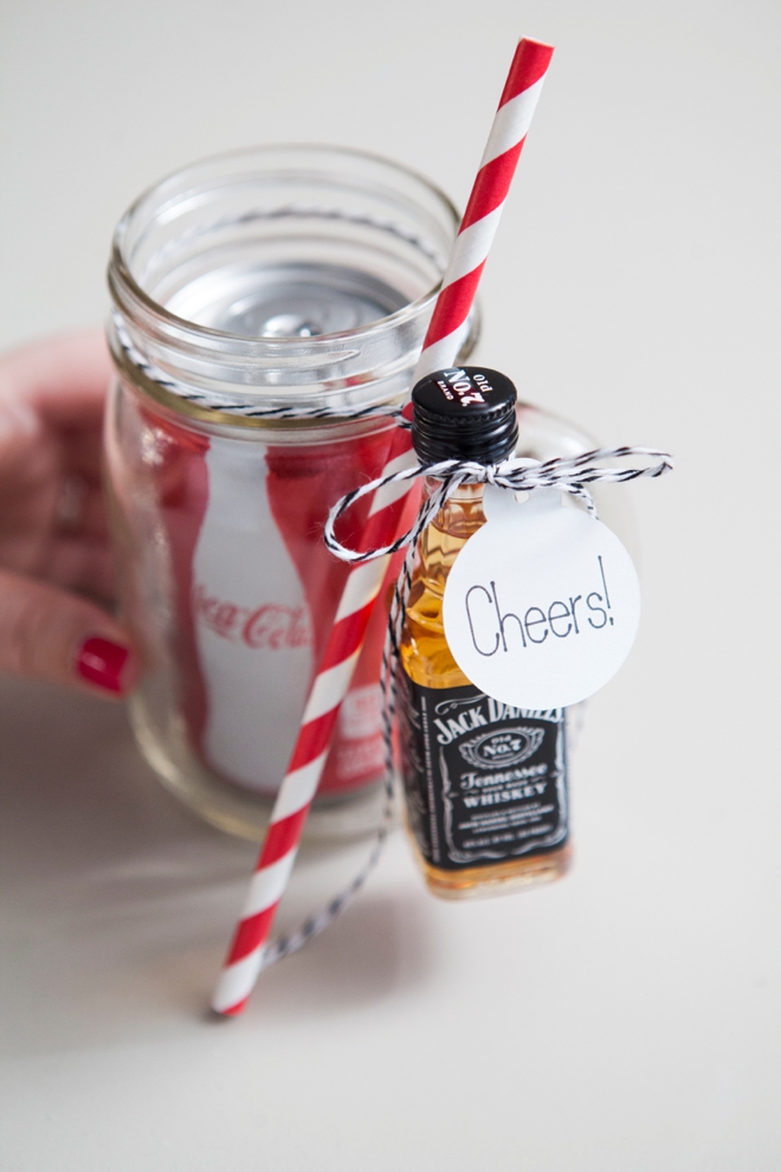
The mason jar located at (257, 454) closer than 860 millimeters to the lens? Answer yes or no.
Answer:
Yes
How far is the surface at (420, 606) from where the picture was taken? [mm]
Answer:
343 millimeters
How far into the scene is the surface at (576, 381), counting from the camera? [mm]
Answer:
519 millimeters
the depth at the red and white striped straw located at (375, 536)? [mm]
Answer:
346 millimeters
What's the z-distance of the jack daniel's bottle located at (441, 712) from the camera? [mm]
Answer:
347 millimeters
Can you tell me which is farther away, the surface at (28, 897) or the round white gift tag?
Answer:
The surface at (28, 897)
